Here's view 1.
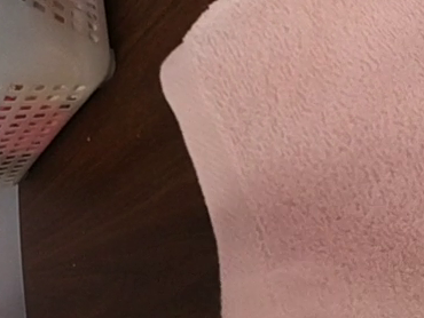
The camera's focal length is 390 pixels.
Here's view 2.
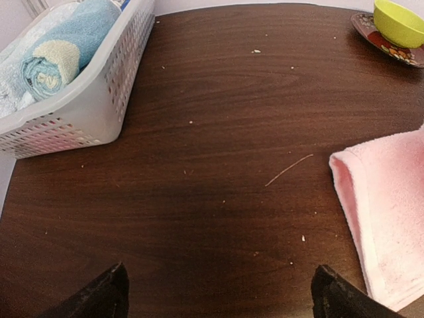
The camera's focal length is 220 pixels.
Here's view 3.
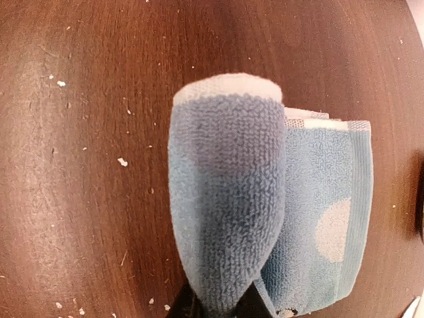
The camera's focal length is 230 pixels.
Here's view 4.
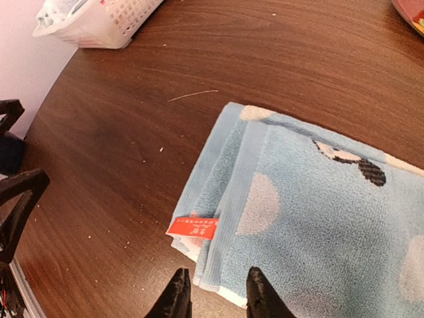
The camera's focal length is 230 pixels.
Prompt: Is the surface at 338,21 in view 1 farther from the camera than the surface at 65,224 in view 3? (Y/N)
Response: Y

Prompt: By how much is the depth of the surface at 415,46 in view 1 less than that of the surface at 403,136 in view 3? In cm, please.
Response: 10.2 cm

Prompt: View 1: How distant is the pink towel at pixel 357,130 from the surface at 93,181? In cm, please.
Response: 17.4 cm

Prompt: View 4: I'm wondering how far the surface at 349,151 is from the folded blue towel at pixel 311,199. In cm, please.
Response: 4.9 cm

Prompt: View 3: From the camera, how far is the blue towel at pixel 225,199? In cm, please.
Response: 6.4 cm

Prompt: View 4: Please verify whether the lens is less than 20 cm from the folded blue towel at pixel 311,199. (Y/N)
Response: Y

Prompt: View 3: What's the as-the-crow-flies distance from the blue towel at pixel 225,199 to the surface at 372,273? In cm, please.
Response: 23.1 cm

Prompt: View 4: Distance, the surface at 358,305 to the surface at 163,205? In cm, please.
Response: 16.8 cm

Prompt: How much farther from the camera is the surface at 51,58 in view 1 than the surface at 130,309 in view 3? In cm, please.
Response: 9.5 cm

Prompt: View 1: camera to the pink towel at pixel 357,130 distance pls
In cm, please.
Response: 11.0 cm

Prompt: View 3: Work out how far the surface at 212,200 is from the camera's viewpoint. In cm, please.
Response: 6.5 cm

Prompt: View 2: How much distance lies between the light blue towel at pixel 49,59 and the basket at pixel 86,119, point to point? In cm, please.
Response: 6.1 cm

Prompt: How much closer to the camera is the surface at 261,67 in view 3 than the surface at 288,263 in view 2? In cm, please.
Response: 2.6 cm

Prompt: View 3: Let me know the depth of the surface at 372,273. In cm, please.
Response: 17.8 cm

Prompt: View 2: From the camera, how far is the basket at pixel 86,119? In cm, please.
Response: 16.4 cm

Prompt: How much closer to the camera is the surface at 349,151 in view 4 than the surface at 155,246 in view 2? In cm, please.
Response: 3.2 cm

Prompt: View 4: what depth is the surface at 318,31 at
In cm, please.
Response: 19.3 cm

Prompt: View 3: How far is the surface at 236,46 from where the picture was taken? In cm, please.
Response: 12.2 cm

